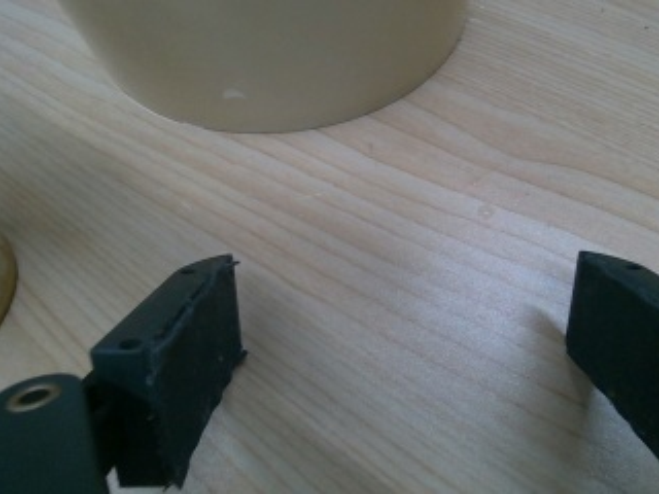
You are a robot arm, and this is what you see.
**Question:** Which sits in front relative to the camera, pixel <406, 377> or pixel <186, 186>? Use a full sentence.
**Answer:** Looking at pixel <406, 377> and pixel <186, 186>, what sits nearer the lens is pixel <406, 377>.

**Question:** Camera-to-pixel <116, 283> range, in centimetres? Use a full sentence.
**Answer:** The distance from the camera to pixel <116, 283> comes out to 11.6 cm.

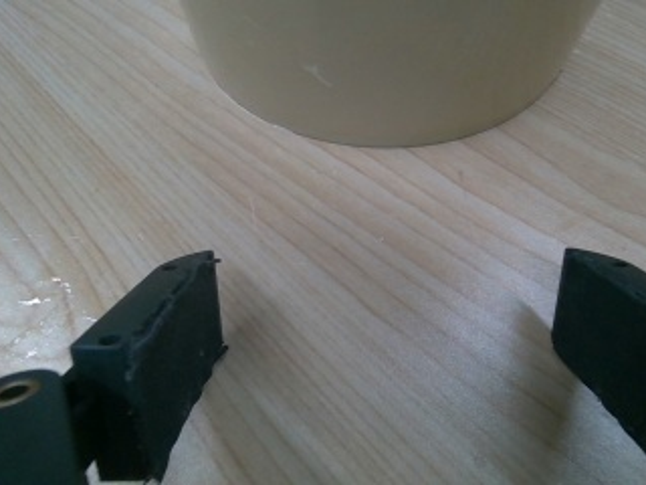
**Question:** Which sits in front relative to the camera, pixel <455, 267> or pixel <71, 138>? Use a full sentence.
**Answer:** Looking at pixel <455, 267> and pixel <71, 138>, what sits nearer the lens is pixel <455, 267>.

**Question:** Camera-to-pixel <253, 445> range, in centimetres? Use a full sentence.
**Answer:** The distance from the camera to pixel <253, 445> comes out to 9.3 cm.

